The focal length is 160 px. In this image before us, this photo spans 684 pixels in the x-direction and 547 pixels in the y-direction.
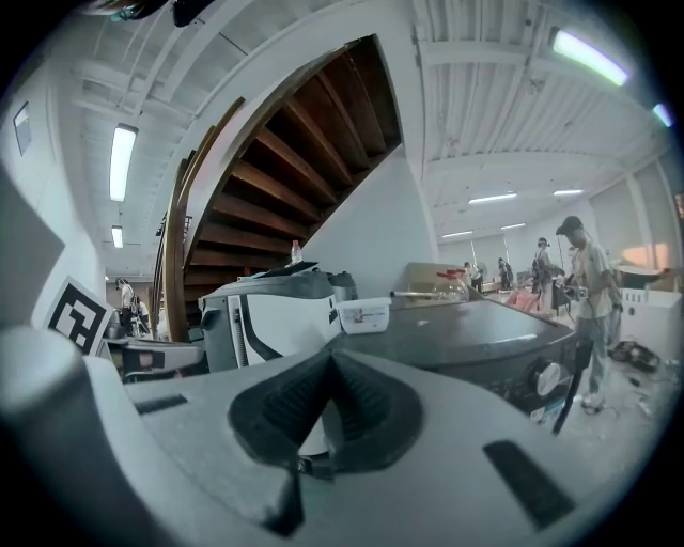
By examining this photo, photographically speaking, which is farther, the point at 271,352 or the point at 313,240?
the point at 313,240

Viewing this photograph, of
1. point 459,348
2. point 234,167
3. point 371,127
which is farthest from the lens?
point 371,127

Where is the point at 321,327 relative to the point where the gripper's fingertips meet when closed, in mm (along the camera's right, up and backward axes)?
(-52, -165, -522)

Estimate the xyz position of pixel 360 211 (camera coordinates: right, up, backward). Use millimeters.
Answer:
(277, 698, -1718)

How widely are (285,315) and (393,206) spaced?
1597 mm

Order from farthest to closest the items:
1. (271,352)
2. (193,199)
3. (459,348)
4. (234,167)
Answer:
(193,199)
(234,167)
(271,352)
(459,348)

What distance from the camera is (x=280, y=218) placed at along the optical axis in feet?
4.847

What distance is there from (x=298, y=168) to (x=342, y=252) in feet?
3.186

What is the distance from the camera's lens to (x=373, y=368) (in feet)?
0.262

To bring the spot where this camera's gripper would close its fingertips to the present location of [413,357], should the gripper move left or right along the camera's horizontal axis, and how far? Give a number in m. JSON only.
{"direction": "right", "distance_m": 0.156}

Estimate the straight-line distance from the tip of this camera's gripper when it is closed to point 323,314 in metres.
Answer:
0.574

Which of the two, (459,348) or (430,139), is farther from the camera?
(430,139)

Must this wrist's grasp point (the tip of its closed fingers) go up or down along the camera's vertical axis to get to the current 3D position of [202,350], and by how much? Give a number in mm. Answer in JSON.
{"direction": "down", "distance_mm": 50}

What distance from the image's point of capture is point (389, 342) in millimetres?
370

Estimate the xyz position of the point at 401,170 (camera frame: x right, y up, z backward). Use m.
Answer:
(0.749, 1.180, -1.585)

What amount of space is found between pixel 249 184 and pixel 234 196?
0.617ft

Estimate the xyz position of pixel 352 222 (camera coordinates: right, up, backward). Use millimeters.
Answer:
(182, 568, -1749)

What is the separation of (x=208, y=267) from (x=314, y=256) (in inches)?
44.30

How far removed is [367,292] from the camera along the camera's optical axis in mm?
1717

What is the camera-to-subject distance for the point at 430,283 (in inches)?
51.03

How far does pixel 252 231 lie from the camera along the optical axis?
4.601 feet

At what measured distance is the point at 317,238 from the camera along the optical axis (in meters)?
1.871

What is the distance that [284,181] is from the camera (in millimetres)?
1209

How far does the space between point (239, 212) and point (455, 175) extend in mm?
3311

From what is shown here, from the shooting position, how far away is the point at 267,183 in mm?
1082

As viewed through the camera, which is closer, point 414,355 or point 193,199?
point 414,355

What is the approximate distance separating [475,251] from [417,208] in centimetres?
408.9
